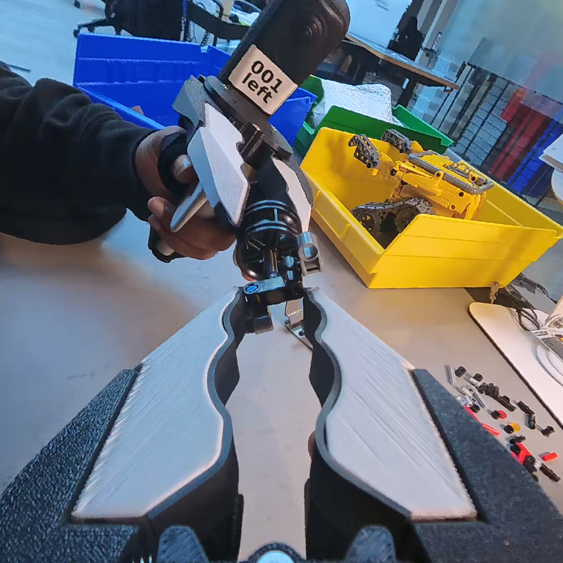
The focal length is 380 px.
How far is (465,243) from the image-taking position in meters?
0.434

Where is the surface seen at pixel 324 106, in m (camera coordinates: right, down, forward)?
(0.083, -0.327, 0.781)

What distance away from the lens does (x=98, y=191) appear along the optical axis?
12.30 inches

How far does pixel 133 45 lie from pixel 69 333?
45.5 centimetres

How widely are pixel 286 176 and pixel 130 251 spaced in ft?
0.607

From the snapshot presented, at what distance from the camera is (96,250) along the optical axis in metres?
0.339

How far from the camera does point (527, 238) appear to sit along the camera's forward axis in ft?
1.551

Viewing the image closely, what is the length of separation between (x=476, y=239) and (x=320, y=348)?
15.70 inches

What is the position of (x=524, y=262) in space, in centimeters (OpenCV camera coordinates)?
(32.9, -2.1, 52.2)

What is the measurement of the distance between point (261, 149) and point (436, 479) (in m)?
0.235

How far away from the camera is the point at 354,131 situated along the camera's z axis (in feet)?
2.306

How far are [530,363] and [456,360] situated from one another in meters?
0.102

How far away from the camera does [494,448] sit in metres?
0.071

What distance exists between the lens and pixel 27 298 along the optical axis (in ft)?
0.894

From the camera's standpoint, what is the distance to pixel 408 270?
436 mm

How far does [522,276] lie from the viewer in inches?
24.05

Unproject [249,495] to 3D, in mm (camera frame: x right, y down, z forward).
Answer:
(-19, 126, 205)
